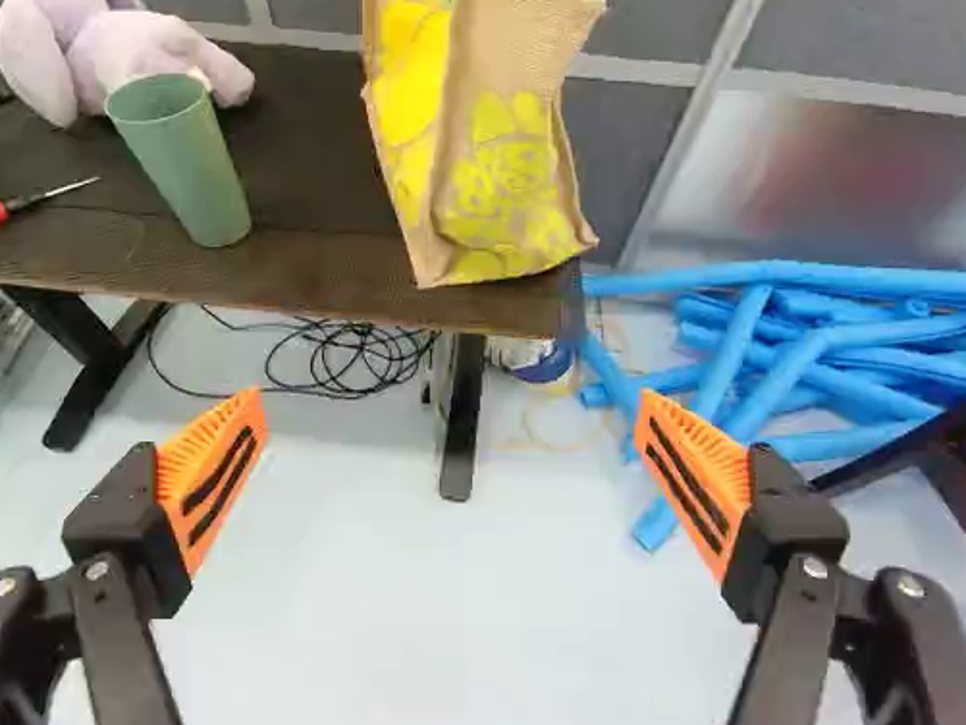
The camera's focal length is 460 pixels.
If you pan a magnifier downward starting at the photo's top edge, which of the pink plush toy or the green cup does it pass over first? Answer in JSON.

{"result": "the pink plush toy"}

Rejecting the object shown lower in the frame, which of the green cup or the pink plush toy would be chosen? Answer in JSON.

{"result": "the pink plush toy"}

